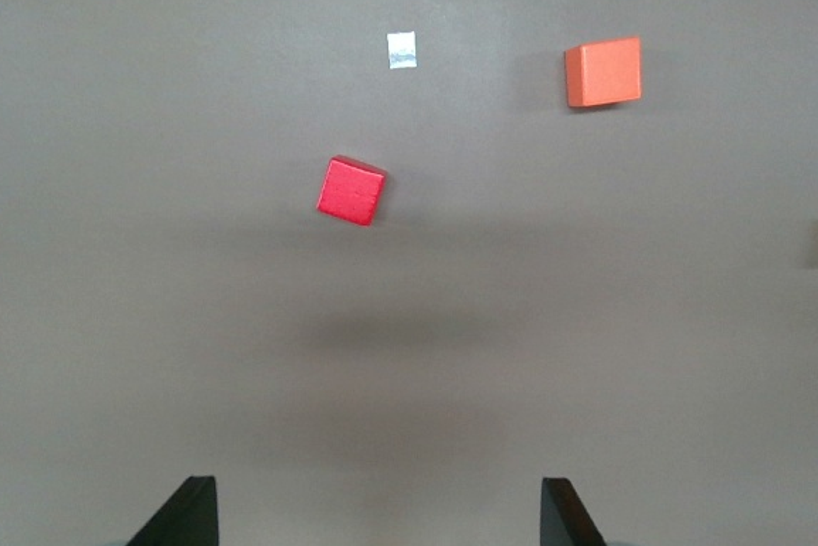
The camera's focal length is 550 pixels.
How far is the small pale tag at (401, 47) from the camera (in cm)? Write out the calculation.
Actual size ≈ 3.0 cm
Endpoints: (401, 33), (401, 68)
Size in pixels = 68 - 33 = 35 px
Depth = focal length × actual size / size in pixels = 550 × 3.0 / 35 = 47.1 cm
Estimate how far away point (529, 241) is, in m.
0.543
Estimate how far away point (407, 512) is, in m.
0.636
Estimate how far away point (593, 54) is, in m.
0.455
